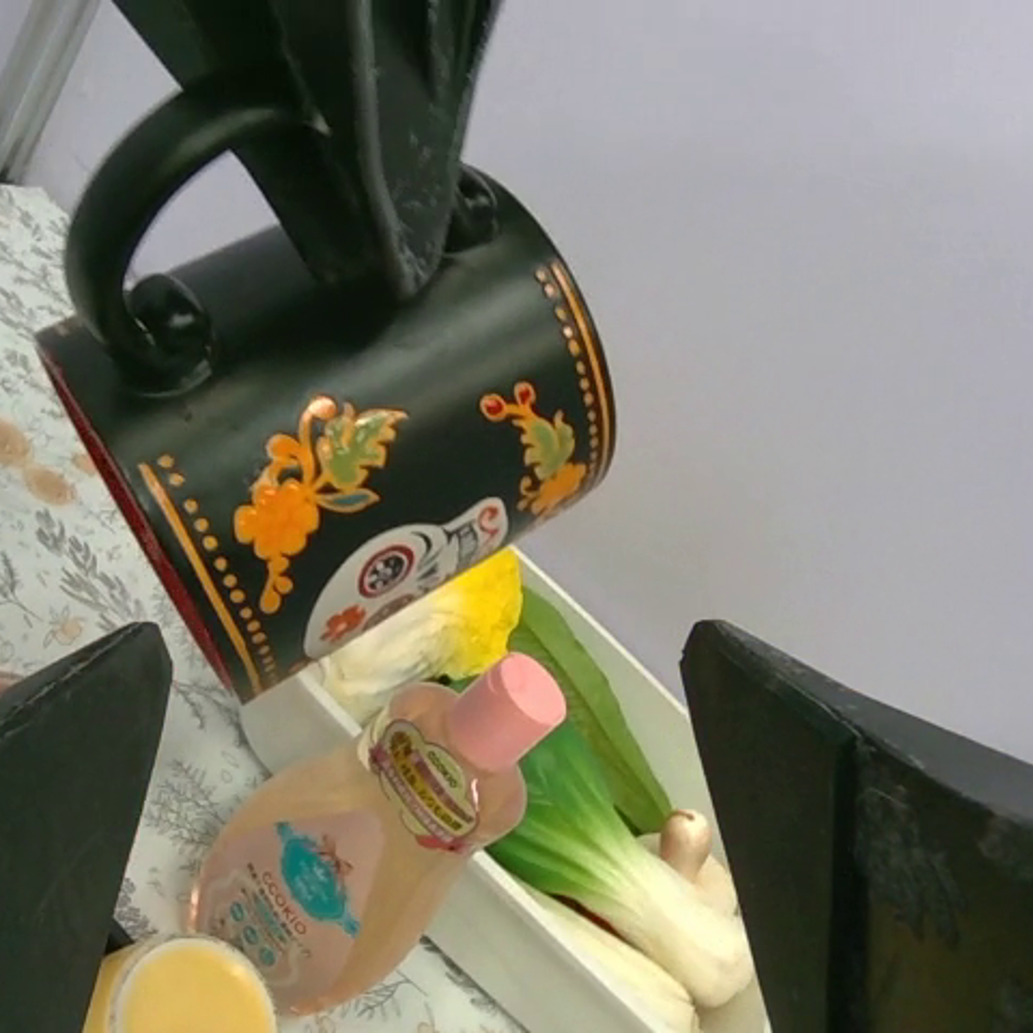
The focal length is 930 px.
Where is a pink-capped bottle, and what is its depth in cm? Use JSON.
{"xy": [354, 838], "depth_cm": 33.6}
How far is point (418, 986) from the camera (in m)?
0.46
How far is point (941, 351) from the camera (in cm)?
55.1
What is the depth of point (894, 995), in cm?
8.3
